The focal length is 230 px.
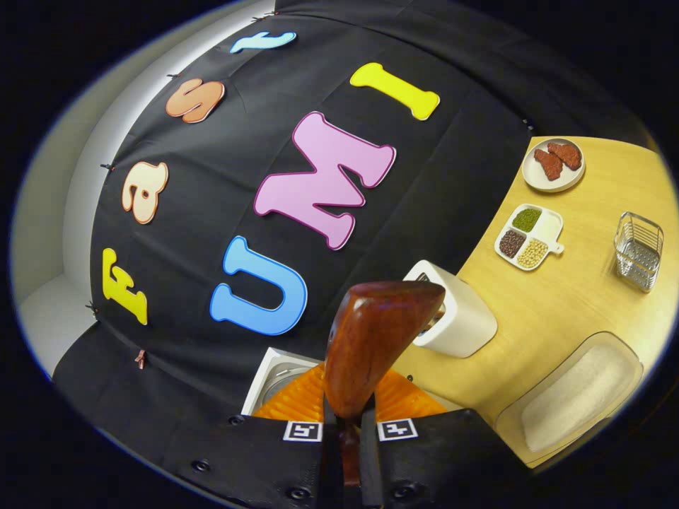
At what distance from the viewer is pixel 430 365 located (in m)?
0.516

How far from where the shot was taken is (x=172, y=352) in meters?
0.665

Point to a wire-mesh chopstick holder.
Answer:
(639, 251)

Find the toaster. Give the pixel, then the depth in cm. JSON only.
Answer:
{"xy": [457, 318], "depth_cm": 34.8}

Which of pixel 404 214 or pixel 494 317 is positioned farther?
pixel 404 214

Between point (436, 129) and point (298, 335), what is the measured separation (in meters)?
0.910

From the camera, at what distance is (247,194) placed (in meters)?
0.605

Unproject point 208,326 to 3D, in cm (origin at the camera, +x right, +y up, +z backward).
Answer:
(-48.9, -29.7, -70.0)

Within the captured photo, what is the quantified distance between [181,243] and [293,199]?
424 millimetres

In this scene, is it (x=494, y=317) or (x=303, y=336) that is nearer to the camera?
(x=494, y=317)

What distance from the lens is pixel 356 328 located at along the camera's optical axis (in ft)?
0.223

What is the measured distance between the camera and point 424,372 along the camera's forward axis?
518mm

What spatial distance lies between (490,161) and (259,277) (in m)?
0.889

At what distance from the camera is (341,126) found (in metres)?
0.552

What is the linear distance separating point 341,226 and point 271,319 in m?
0.419

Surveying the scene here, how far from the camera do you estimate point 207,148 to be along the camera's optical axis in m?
0.552

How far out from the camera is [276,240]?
64.6 centimetres

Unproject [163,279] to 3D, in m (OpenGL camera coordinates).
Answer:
(-0.670, -0.102, -0.662)

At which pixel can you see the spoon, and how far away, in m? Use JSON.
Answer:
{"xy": [373, 339], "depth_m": 0.068}

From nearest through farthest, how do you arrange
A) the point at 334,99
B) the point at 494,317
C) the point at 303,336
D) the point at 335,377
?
1. the point at 335,377
2. the point at 494,317
3. the point at 334,99
4. the point at 303,336
